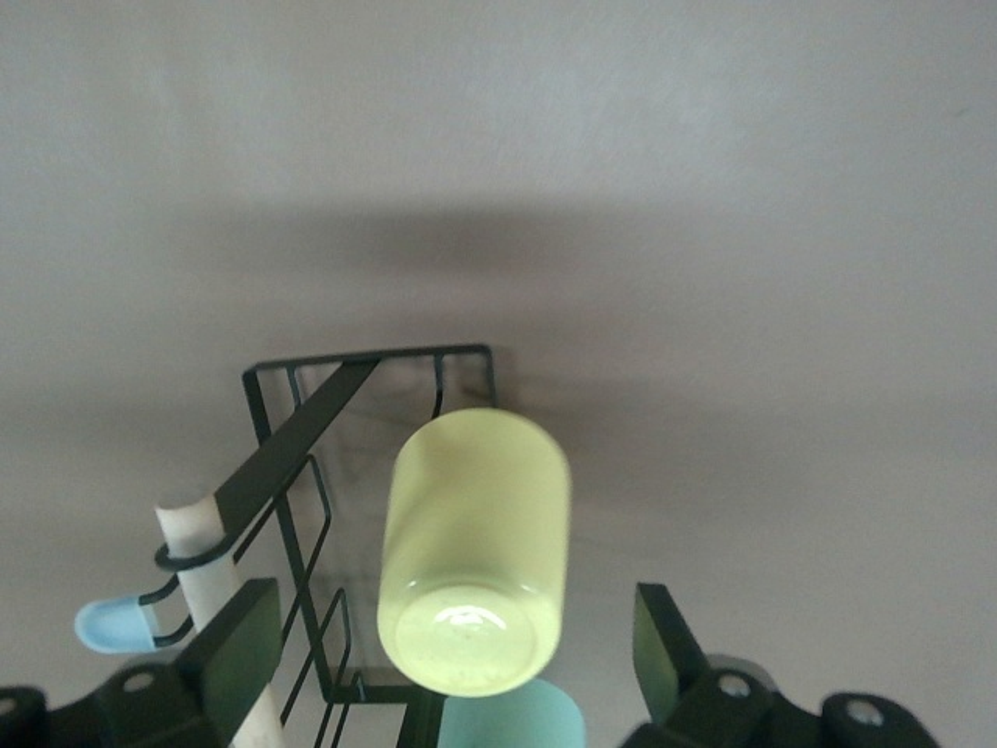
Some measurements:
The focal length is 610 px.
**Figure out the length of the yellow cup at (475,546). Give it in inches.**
About 4.1 inches.

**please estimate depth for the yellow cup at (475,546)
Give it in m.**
I'd estimate 0.192 metres.

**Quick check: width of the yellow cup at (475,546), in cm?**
It measures about 6.4 centimetres.

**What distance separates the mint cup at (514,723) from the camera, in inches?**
10.8 inches, roughly.

